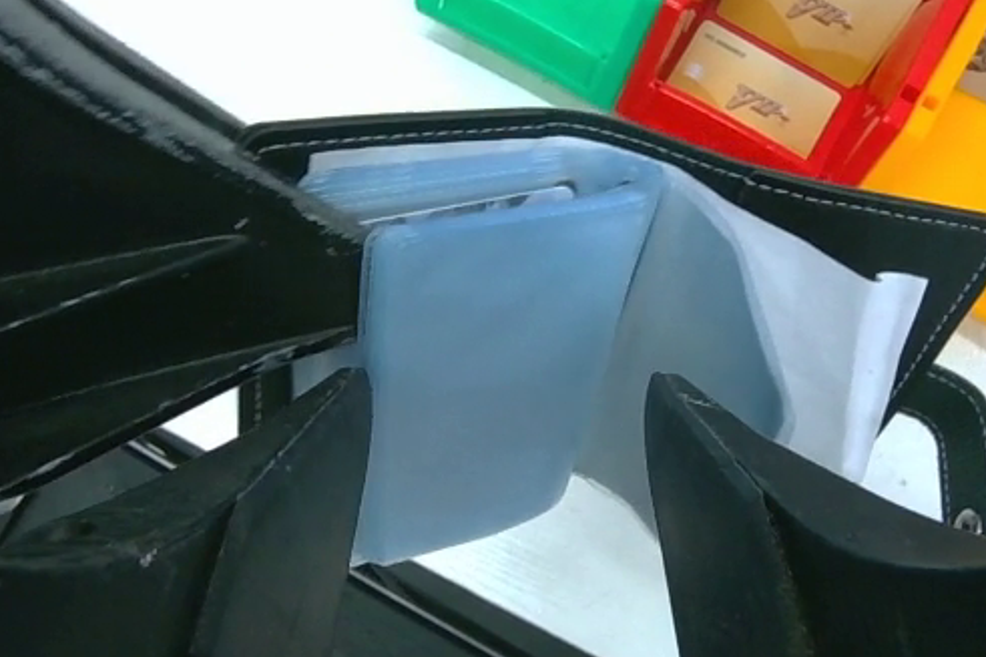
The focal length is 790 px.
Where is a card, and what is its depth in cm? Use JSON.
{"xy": [723, 69], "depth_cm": 43.0}
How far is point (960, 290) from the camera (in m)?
0.15
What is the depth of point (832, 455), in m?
0.15
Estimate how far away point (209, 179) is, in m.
0.11
